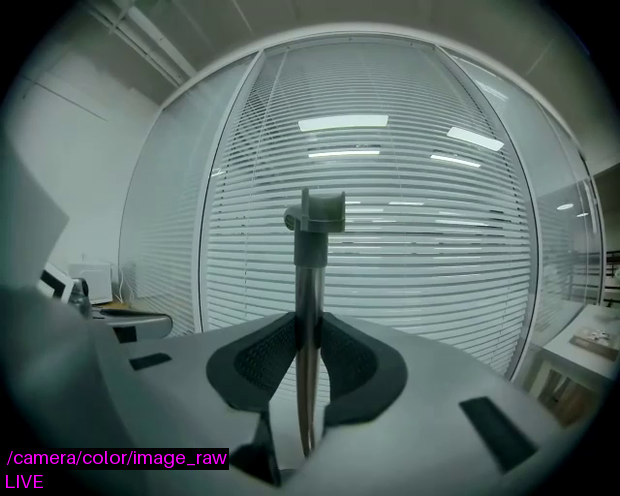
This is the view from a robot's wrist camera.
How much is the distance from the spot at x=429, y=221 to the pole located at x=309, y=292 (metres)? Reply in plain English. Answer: The straight-line distance between the spot at x=429, y=221 and the pole located at x=309, y=292 is 0.298 m.
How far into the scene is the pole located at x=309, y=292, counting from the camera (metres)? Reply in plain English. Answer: The distance between the lens and the pole located at x=309, y=292 is 0.096 m.
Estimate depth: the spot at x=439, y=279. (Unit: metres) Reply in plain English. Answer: The range from the camera to the spot at x=439, y=279 is 0.236 m.
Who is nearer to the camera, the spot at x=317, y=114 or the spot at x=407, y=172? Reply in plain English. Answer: Between the spot at x=317, y=114 and the spot at x=407, y=172, the one more in the foreground is the spot at x=407, y=172.
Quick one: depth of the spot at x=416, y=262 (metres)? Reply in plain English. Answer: The distance between the lens and the spot at x=416, y=262 is 0.251 m.
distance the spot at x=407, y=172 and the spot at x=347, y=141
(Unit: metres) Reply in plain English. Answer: As the crow flies, the spot at x=407, y=172 to the spot at x=347, y=141 is 0.153 m.
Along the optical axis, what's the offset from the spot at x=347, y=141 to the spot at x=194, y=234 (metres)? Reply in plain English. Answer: Depth-wise, the spot at x=194, y=234 exceeds the spot at x=347, y=141 by 0.080 m.
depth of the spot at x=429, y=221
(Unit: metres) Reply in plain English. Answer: From the lens, the spot at x=429, y=221 is about 0.249 m away.
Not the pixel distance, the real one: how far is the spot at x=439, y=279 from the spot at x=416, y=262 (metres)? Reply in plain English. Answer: The spot at x=416, y=262 lies at a distance from the spot at x=439, y=279 of about 0.066 m.
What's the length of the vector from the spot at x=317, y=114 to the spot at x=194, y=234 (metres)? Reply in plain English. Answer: distance from the spot at x=317, y=114 to the spot at x=194, y=234 is roughly 0.490 m
